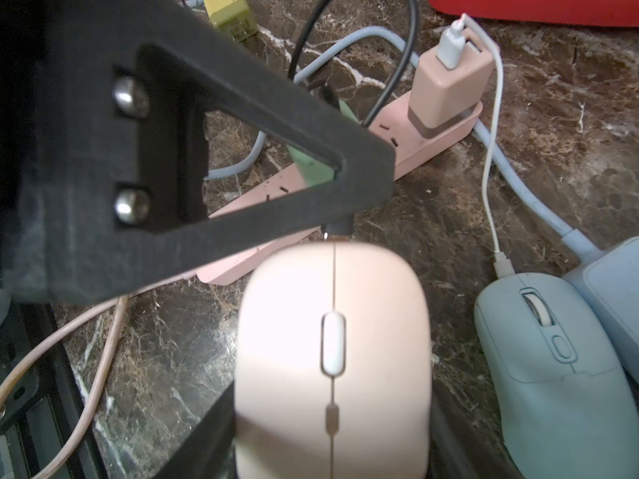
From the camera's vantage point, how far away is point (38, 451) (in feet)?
0.696

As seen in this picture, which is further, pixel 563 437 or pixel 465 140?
pixel 465 140

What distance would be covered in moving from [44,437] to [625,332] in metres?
0.387

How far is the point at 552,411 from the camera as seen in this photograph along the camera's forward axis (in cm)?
12.4

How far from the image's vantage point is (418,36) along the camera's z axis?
0.799ft

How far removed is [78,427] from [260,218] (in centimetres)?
24.8

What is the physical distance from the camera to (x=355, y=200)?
75mm

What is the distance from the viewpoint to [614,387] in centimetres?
12.1

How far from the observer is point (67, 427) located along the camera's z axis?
0.698 feet

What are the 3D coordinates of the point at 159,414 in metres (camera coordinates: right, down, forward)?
(-0.115, 0.118, 0.201)

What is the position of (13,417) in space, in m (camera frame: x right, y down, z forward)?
(-0.234, 0.127, 0.218)

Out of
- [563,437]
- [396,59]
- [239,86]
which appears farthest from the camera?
[396,59]

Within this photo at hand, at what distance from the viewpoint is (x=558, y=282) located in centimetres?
14.8

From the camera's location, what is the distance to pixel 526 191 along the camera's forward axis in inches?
6.89

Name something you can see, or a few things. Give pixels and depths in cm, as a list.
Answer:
- pink mouse [332, 361]: 7.3 cm
- blue mouse [552, 365]: 12.8 cm

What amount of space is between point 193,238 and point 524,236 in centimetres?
20.4

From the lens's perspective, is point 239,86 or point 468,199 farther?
point 468,199

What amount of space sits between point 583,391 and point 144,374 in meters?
0.275
